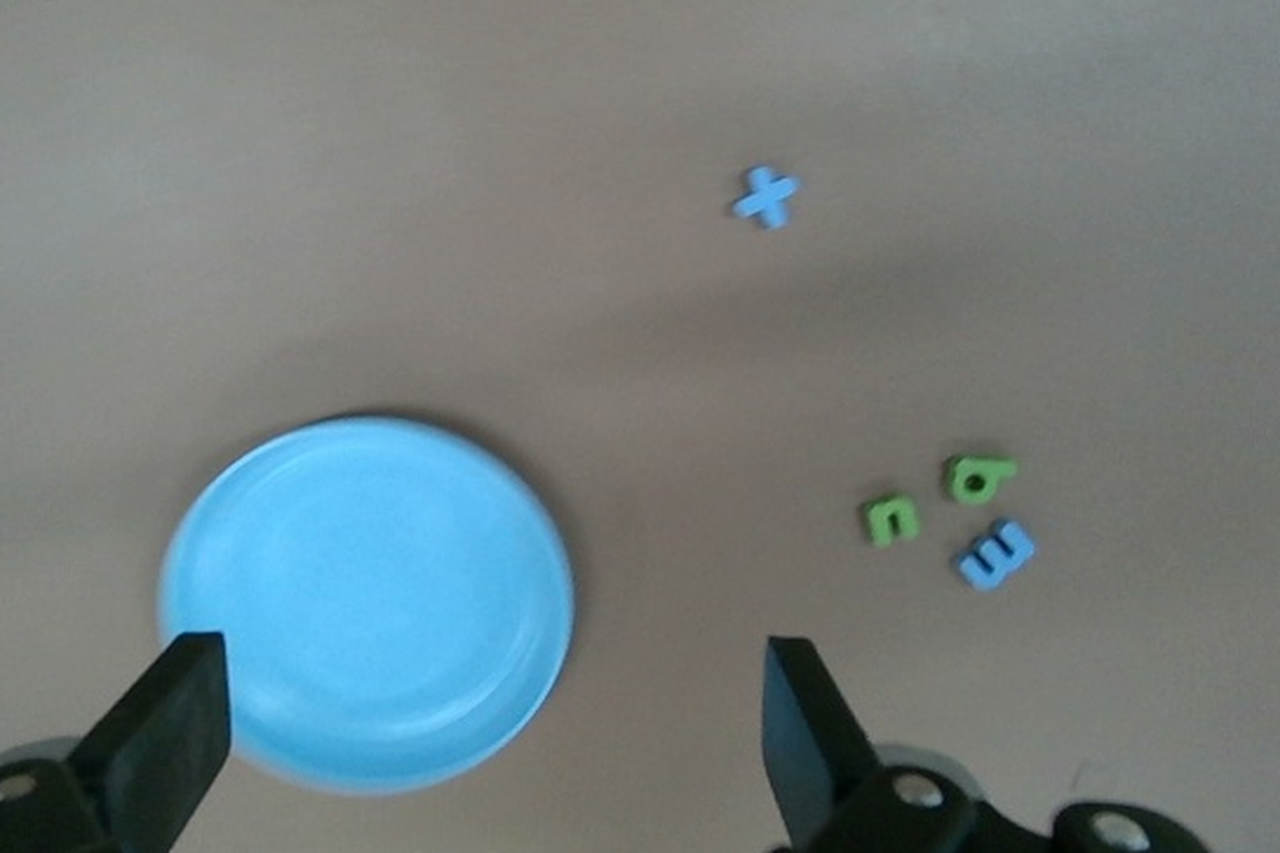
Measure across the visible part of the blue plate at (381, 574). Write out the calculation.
Actual size ≈ 19.9 cm
Edge pixels: (270, 441), (478, 763)
Size in the image = √((478 − 270)² + (763 − 441)²) = 383 px
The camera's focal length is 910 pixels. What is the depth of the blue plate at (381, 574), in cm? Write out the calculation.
Depth = focal length × actual size / size in the image = 910 × 19.9 / 383 = 47.3 cm
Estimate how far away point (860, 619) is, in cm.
49.1
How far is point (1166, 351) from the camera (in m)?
0.468
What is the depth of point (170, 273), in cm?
43.6
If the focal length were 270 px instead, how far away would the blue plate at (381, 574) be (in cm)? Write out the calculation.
Depth = focal length × actual size / size in the image = 270 × 19.9 / 383 = 14.0 cm
